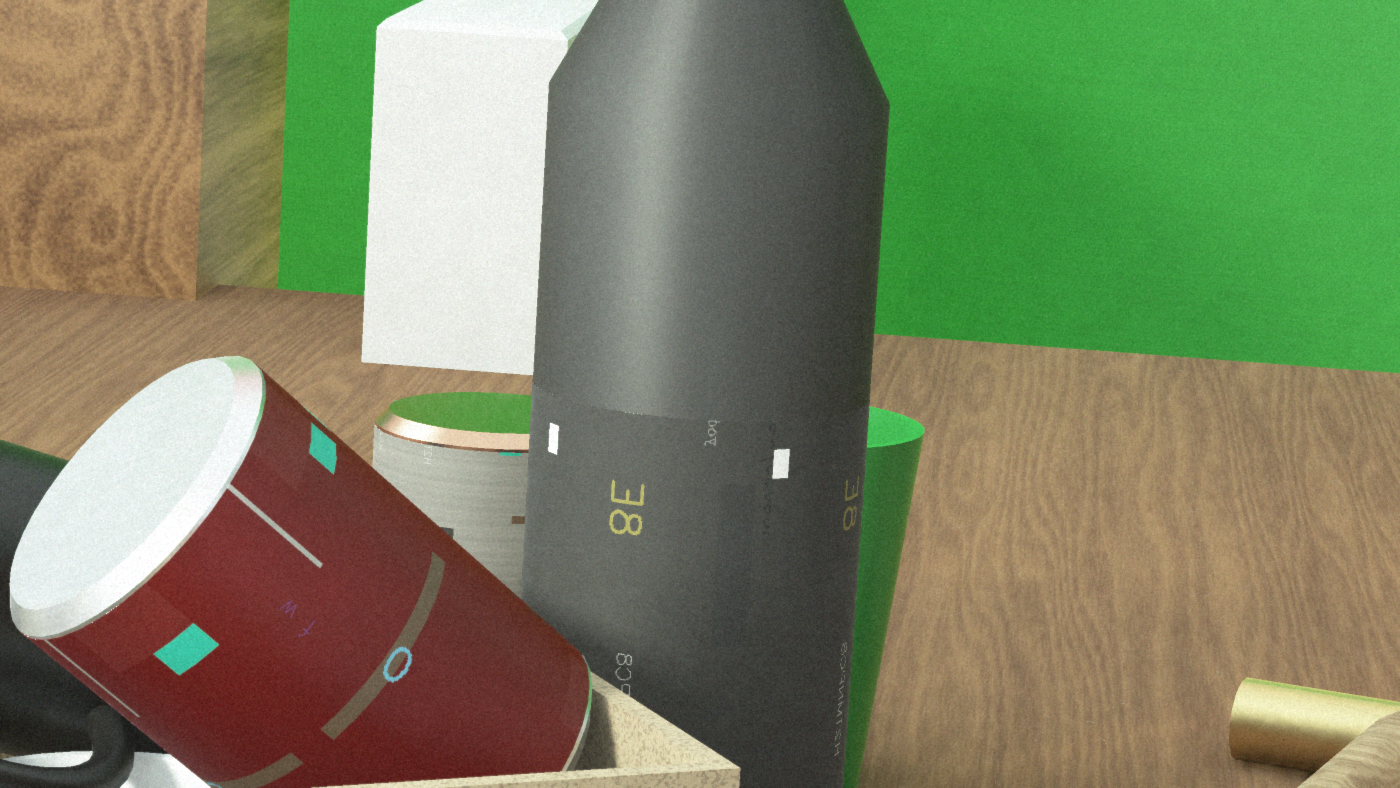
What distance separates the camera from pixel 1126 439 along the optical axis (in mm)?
1859

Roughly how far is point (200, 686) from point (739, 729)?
0.761 feet

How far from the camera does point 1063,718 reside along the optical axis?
1357mm

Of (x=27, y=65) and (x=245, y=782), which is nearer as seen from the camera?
(x=245, y=782)

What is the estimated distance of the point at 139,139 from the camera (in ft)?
6.79

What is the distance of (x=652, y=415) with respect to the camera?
3.332 ft

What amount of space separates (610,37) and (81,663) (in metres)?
0.26

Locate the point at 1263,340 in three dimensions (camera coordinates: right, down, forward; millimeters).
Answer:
(444, -42, 3197)

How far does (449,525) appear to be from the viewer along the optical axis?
1216mm

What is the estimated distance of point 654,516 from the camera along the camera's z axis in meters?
1.02

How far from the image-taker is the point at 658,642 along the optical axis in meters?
1.02

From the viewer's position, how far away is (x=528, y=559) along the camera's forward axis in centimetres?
105.2

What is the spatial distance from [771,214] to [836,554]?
0.09m

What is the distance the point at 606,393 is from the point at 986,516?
0.67 m

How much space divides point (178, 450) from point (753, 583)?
8.96 inches

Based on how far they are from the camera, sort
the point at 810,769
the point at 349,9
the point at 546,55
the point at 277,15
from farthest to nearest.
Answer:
the point at 349,9 → the point at 277,15 → the point at 546,55 → the point at 810,769

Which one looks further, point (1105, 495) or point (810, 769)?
point (1105, 495)

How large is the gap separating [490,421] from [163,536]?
419 mm

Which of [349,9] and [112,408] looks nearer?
[112,408]

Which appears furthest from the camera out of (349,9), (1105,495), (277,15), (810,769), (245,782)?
(349,9)

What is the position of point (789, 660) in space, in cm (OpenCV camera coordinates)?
(2.3, 6.8, 103.4)

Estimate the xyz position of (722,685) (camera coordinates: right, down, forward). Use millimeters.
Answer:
(6, 74, 1027)

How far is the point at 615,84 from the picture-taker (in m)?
1.01
